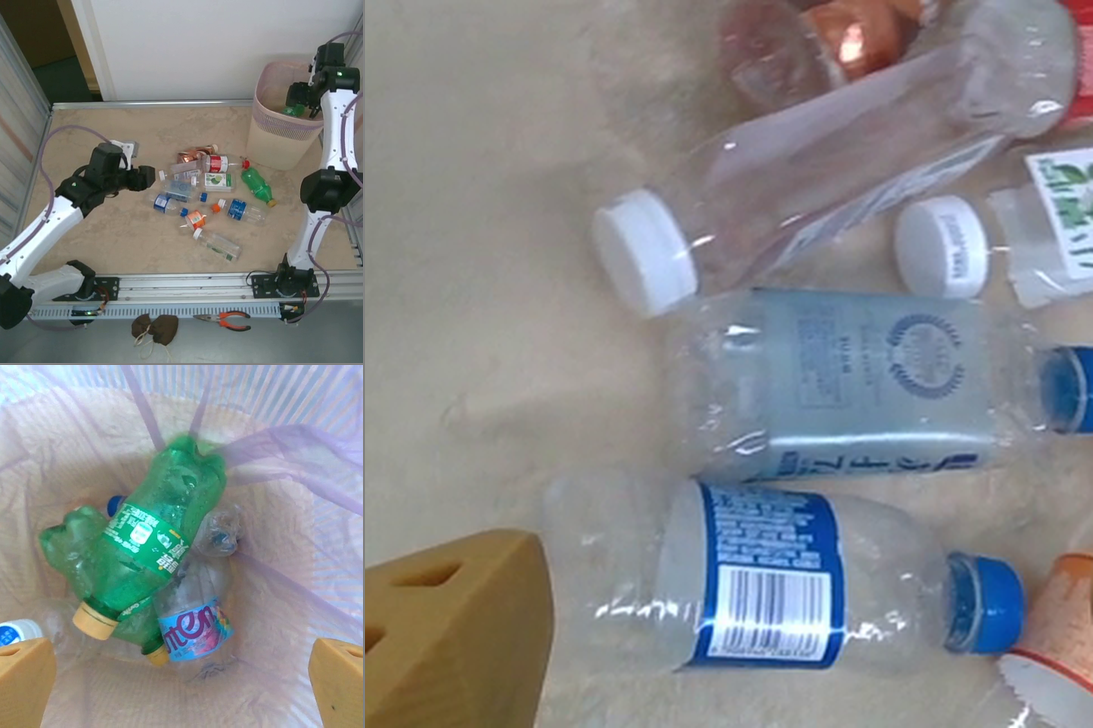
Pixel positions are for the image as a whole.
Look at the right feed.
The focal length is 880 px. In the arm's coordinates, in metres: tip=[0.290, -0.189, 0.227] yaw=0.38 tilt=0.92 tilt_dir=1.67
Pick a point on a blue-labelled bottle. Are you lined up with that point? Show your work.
Blue-labelled bottle: at (773, 558)
Where the gripper would land, going straight down: (610, 597)
Error right in the image ≈ 0.044 m
Error up in the image ≈ 0.011 m
Image right, in the arm's axes = (cos(yaw), sin(yaw)) = (cos(0.38), sin(0.38)) = (0.929, 0.371)
Image up, in the arm's axes = (-sin(yaw), cos(yaw)) = (-0.371, 0.929)
Move = error right × image right + error up × image up = 0.044 × (0.929, 0.371) + 0.011 × (-0.371, 0.929) = (0.037, 0.027) m
Goal = tip + move = (0.290, -0.189) + (0.037, 0.027) = (0.327, -0.162) m
Distance to move = √(0.037² + 0.027²) = 0.046 m
Lined up (within 0.02 m)? 0.046 ≥ 0.02, so no
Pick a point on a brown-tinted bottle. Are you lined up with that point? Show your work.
Brown-tinted bottle: at (851, 12)
Where the gripper would land, going straight down: (610, 597)
Error right in the image ≈ 0.066 m
Error up in the image ≈ 0.194 m
Image right, in the arm's axes = (cos(yaw), sin(yaw)) = (cos(0.38), sin(0.38)) = (0.929, 0.371)
Image up, in the arm's axes = (-sin(yaw), cos(yaw)) = (-0.371, 0.929)
Move = error right × image right + error up × image up = 0.066 × (0.929, 0.371) + 0.194 × (-0.371, 0.929) = (-0.011, 0.205) m
Goal = tip + move = (0.290, -0.189) + (-0.011, 0.205) = (0.279, 0.016) m
Distance to move = √((-0.011)² + 0.205²) = 0.205 m
Lined up (within 0.02 m)? 0.205 ≥ 0.02, so no
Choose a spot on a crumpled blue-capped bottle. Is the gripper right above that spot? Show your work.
Crumpled blue-capped bottle: at (874, 382)
Where the gripper would land, going straight down: (610, 597)
Error right in the image ≈ 0.076 m
Error up in the image ≈ 0.064 m
Image right, in the arm's axes = (cos(yaw), sin(yaw)) = (cos(0.38), sin(0.38)) = (0.929, 0.371)
Image up, in the arm's axes = (-sin(yaw), cos(yaw)) = (-0.371, 0.929)
Move = error right × image right + error up × image up = 0.076 × (0.929, 0.371) + 0.064 × (-0.371, 0.929) = (0.047, 0.088) m
Goal = tip + move = (0.290, -0.189) + (0.047, 0.088) = (0.337, -0.101) m
Distance to move = √(0.047² + 0.088²) = 0.100 m
Lined up (within 0.02 m)? 0.100 ≥ 0.02, so no
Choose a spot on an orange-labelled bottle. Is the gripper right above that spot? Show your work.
Orange-labelled bottle: at (1060, 652)
Where the gripper would land, going straight down: (610, 597)
Error right in the image ≈ 0.144 m
Error up in the image ≈ -0.014 m
Image right, in the arm's axes = (cos(yaw), sin(yaw)) = (cos(0.38), sin(0.38)) = (0.929, 0.371)
Image up, in the arm's axes = (-sin(yaw), cos(yaw)) = (-0.371, 0.929)
Move = error right × image right + error up × image up = 0.144 × (0.929, 0.371) + (-0.014) × (-0.371, 0.929) = (0.139, 0.040) m
Goal = tip + move = (0.290, -0.189) + (0.139, 0.040) = (0.429, -0.149) m
Distance to move = √(0.139² + 0.040²) = 0.145 m
Lined up (within 0.02 m)? 0.145 ≥ 0.02, so no
